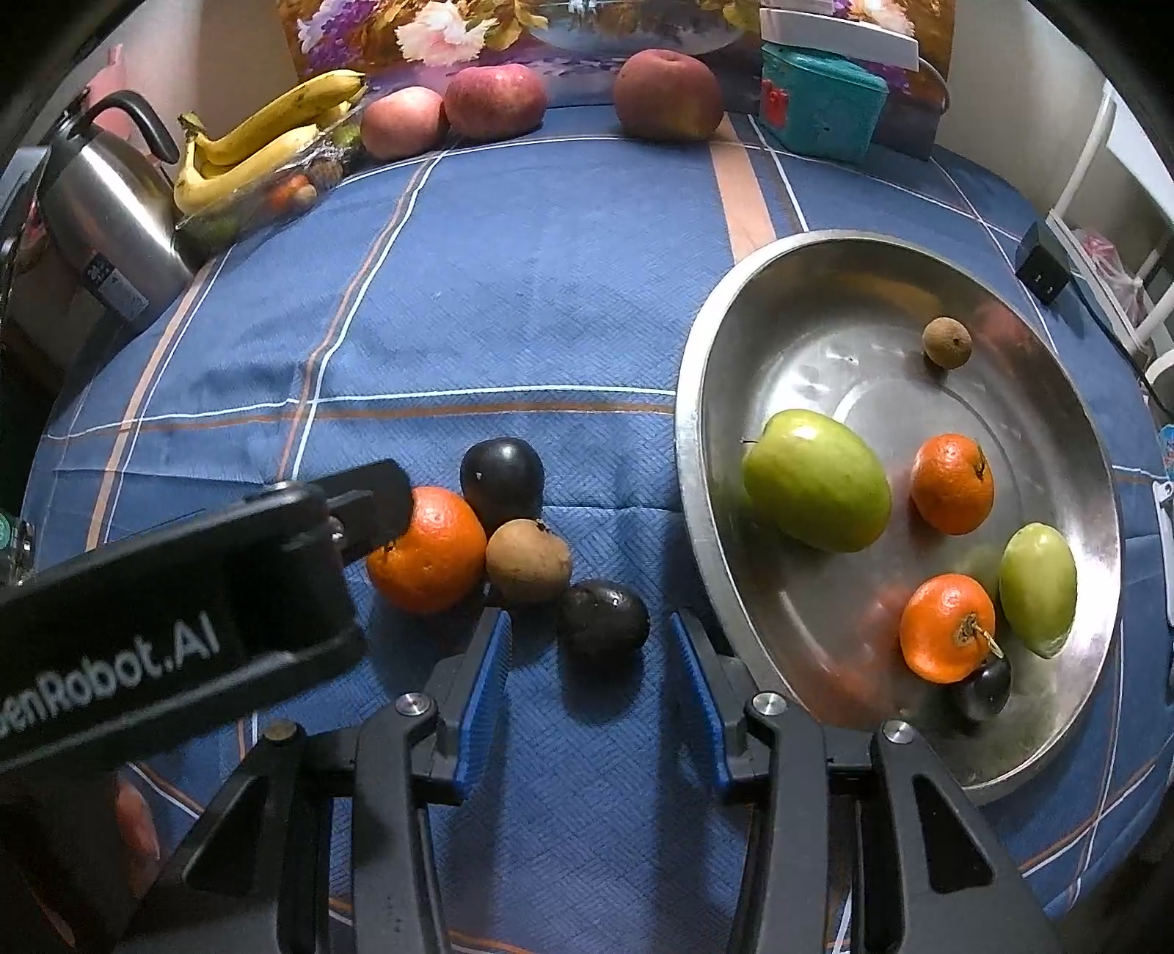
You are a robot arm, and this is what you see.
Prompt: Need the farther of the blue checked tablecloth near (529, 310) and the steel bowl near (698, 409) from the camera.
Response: The blue checked tablecloth

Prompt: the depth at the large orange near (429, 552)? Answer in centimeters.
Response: About 12.2 cm

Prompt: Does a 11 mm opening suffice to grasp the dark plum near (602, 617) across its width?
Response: No

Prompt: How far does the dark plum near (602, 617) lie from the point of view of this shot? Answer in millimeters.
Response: About 122 mm

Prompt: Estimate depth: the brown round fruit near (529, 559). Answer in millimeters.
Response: About 128 mm

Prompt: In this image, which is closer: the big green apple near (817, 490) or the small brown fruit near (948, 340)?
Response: The big green apple

